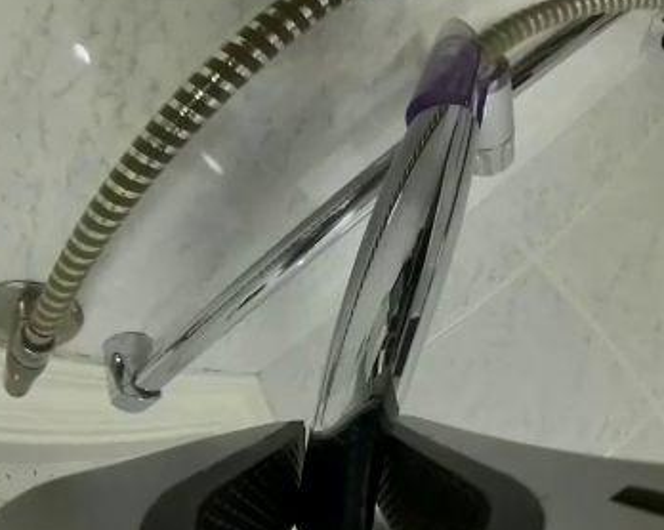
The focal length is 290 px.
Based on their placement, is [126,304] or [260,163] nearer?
[260,163]

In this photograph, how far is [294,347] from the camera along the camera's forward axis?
388 millimetres

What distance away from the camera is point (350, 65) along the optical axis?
5.72 inches

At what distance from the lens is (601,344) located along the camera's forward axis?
23.2 centimetres

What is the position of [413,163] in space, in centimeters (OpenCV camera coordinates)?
(2.7, -3.4, 9.1)

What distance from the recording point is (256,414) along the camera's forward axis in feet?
1.185

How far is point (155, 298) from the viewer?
199mm

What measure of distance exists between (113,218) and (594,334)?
0.408 m

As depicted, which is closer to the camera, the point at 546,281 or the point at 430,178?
the point at 430,178

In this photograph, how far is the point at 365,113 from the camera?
0.175 metres

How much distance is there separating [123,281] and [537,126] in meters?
0.442

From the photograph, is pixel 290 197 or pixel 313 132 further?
pixel 290 197

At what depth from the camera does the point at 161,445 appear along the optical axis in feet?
0.829

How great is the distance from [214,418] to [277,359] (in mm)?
115

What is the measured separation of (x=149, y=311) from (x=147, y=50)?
18.2 cm

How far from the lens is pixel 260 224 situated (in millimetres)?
201

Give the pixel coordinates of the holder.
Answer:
(443, 75)

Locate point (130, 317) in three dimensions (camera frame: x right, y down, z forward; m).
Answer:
(-0.158, 0.040, 0.198)
